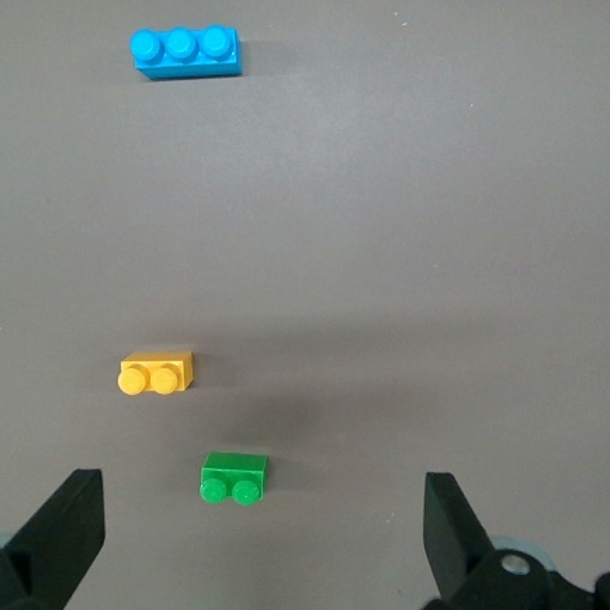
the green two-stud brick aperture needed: 6.3 cm
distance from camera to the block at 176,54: 48.4 cm
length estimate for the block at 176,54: 9.4 cm
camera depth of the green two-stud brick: 53.9 cm
